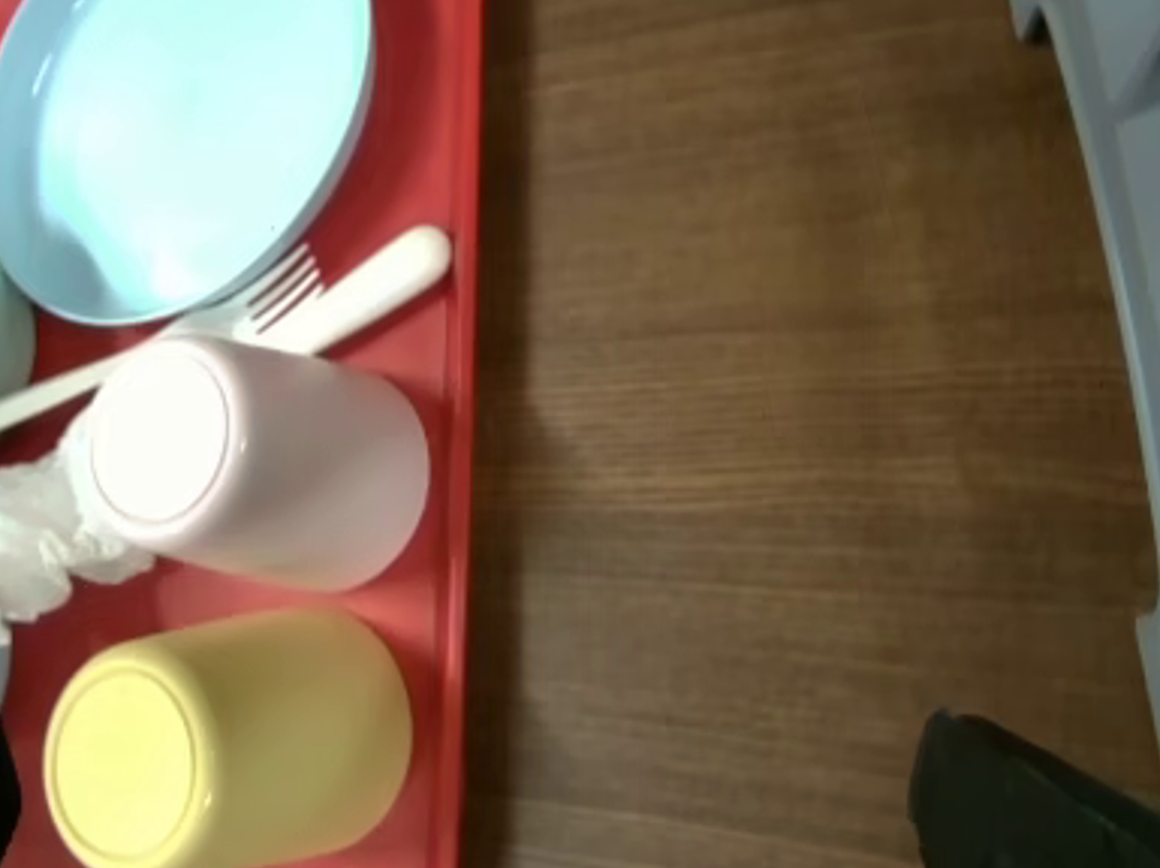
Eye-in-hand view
Lengthwise, the white cup near (248, 471) comes in at around 10.1 cm.
From where the picture was taken, the plate near (182, 70) is about 38.5 cm away.
From the viewpoint of this photo, the white cup near (248, 471) is 24.1 cm away.
The real width of the yellow cup near (227, 742) is roughly 6.0 cm.
Measured across, the white cup near (248, 471) comes to 6.0 cm.
In the real world, the longest dimension of the yellow cup near (227, 742) is about 10.0 cm.
